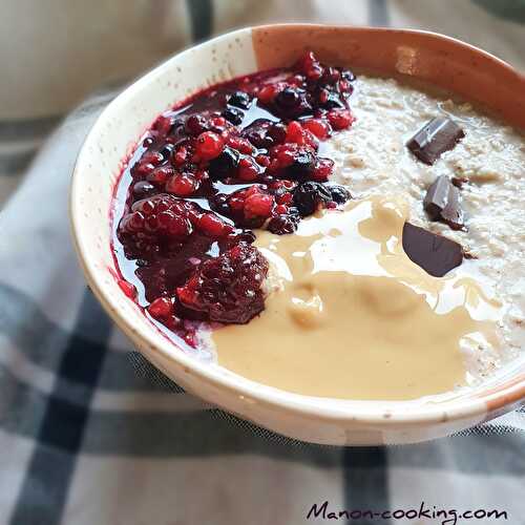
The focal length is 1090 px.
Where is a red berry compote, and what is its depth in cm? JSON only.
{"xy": [225, 191], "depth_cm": 33.4}
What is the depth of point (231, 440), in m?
0.322
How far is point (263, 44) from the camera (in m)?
0.387
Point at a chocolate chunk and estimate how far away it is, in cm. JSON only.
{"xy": [431, 250], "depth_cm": 31.7}
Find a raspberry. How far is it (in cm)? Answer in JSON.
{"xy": [227, 286], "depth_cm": 29.8}
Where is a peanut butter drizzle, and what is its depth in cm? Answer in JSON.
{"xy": [357, 313], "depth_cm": 30.1}
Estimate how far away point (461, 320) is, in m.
0.300
